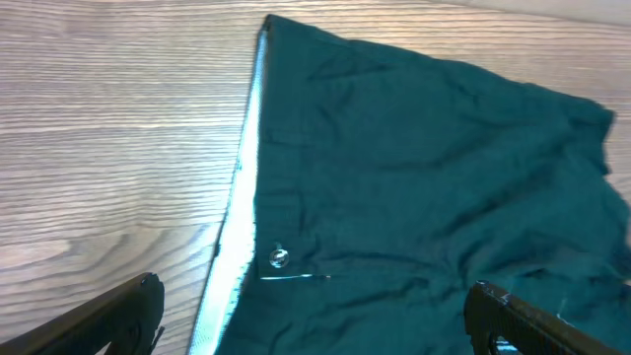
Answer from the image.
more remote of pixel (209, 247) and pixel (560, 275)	Pixel (560, 275)
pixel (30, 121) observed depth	25 cm
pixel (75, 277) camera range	24 cm
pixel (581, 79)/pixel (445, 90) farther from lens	Pixel (581, 79)
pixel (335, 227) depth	30 cm
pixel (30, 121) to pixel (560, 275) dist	55 cm
